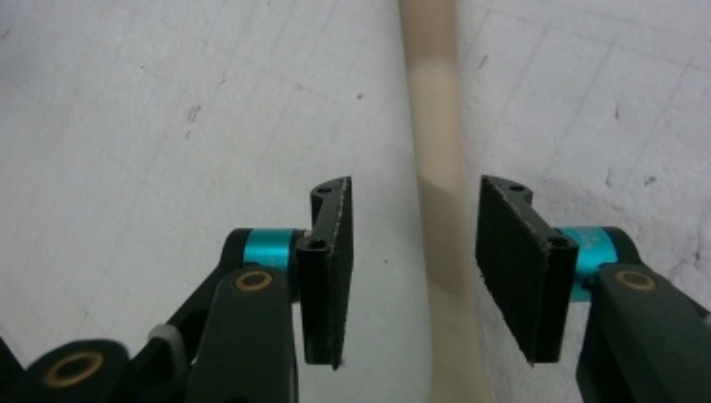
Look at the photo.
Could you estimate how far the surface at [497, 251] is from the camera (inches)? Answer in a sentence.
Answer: The camera is 3.5 in from the surface at [497, 251].
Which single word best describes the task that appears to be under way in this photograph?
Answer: Grasping
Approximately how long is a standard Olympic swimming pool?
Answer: A standard Olympic swimming pool is 50 metres long.
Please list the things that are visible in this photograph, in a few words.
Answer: Black gripper jaws, teal fittings, beige rod-like object, whitish marked surface
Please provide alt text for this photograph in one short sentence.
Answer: A black gripper with teal parts has its open jaws on either side of a long beige rod-like object over a whitish surface.
